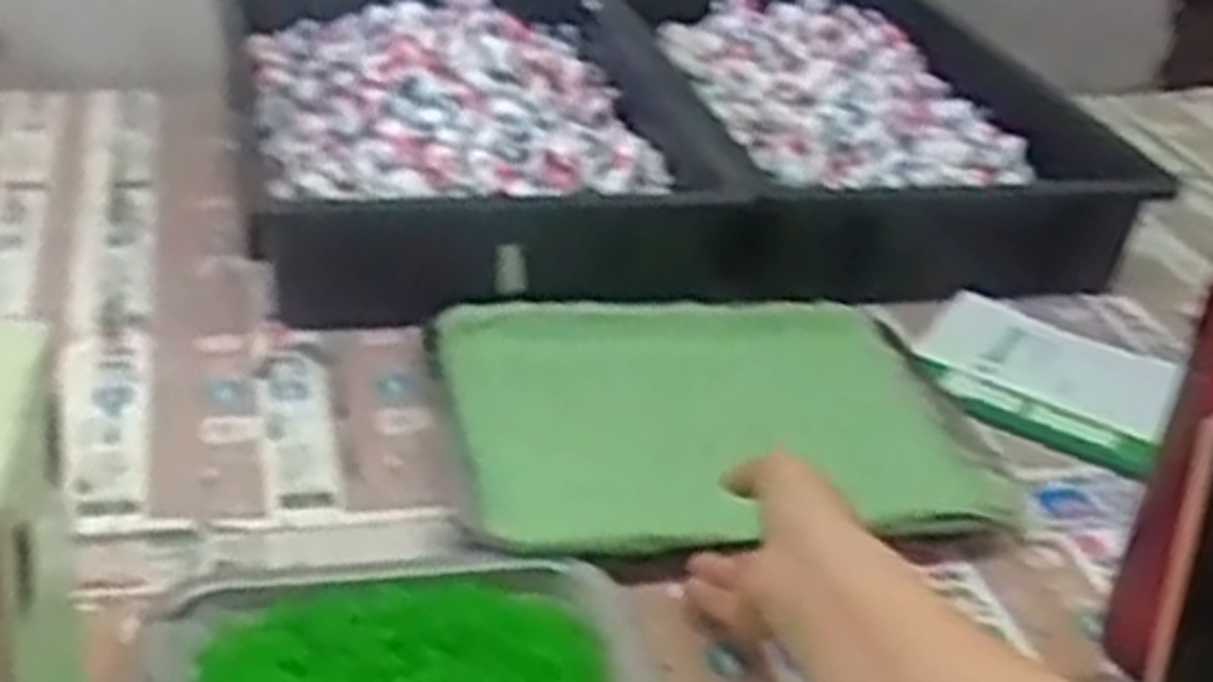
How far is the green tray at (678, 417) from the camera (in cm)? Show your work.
Edge pixels: (453, 428), (976, 432)
Real span ≈ 29.0 cm
Span in the image = √((976 - 453)² + (432 - 428)²) = 523 px
Focal length ≈ 1480 px
Depth = focal length · real span / span in the image = 1480 · 29.0 / 523 = 82.1 cm
